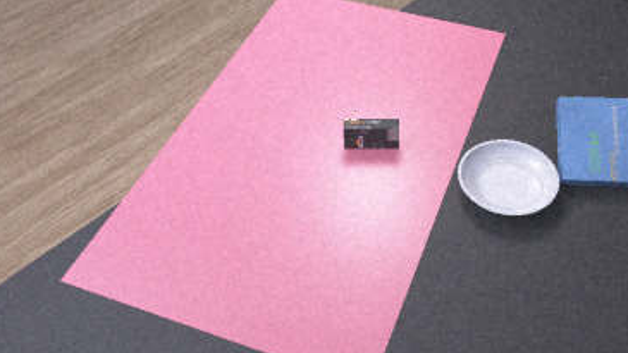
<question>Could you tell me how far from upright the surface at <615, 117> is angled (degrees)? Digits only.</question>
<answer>66</answer>
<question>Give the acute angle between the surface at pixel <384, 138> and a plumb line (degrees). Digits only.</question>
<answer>1</answer>
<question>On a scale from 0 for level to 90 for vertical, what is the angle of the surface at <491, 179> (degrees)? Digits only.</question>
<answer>1</answer>
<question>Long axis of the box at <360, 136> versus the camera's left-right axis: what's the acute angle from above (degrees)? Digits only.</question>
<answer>3</answer>
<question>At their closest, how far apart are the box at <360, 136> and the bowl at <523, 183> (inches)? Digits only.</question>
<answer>3.0</answer>
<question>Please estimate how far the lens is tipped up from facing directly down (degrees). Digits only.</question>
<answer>41</answer>
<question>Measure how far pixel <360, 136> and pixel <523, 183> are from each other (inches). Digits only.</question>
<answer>7.5</answer>
